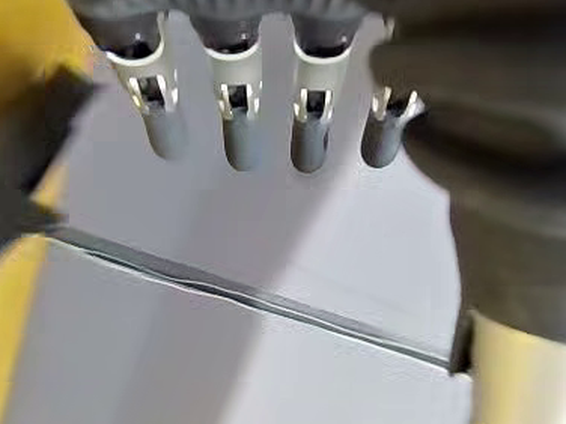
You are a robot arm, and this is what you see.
Work out how far the spot at pixel (527,263) is from the camera's viewpoint.
I'd estimate 77 mm.
Calculate the distance from the spot at pixel (383,50) to the spot at pixel (80,409).
Roughly 744 mm in a straight line.
Report the depth value at the spot at pixel (8,81).
221 mm or so.
Looking at this photo, is the spot at pixel (383,50) or the spot at pixel (149,256) farther from where the picture was taken?
The spot at pixel (149,256) is more distant.
The spot at pixel (357,241) to the spot at pixel (392,205), how far?
Best guess: 71 mm.
